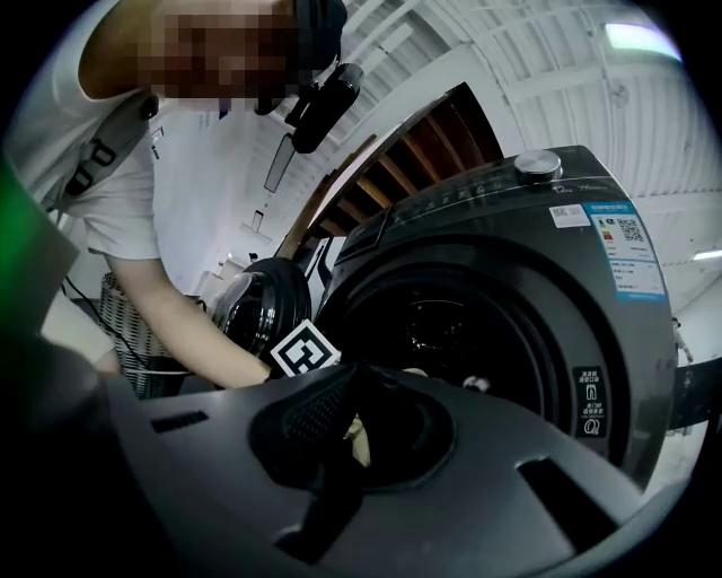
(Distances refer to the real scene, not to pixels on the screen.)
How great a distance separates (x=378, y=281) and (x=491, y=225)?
19.1 centimetres

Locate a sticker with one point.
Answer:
(587,402)

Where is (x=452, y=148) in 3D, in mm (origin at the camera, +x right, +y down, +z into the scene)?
(870, -1303, 1261)

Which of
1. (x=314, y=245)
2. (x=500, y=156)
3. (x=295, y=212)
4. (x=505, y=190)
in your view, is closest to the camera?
(x=505, y=190)

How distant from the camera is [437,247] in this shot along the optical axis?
225 mm

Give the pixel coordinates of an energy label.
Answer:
(625, 243)

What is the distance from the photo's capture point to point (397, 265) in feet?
0.903

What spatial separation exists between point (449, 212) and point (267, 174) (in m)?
2.538

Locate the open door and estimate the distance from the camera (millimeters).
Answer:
(258, 304), 422 millimeters

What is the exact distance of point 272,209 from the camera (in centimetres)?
264.1

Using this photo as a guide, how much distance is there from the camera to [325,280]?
2.502 feet

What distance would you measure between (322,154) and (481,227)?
2.095 meters

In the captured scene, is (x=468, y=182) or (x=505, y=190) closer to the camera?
(x=505, y=190)

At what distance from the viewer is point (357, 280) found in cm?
34.8

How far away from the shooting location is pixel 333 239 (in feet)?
2.948

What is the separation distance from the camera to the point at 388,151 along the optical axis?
4.294 ft

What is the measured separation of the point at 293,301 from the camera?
411mm

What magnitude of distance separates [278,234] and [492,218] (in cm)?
399.1

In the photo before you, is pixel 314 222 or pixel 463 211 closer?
pixel 463 211

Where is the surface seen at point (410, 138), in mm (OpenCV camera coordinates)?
(418, -1269, 1184)
